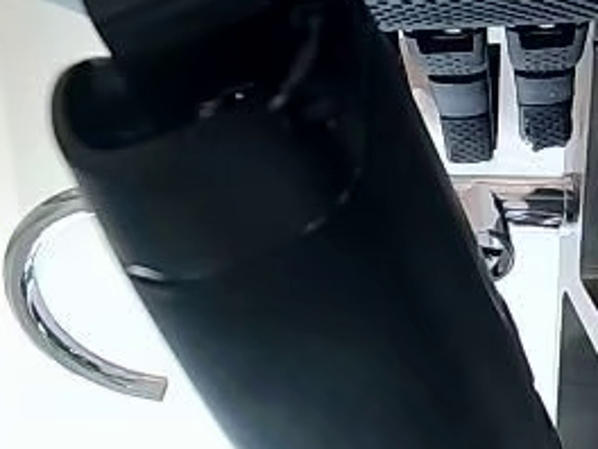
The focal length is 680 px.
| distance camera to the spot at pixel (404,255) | 70 millimeters |
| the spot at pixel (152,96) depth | 69 millimeters |
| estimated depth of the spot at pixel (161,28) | 65 millimeters |
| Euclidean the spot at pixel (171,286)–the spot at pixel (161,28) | 25 millimeters |
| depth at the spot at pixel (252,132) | 65 millimeters |
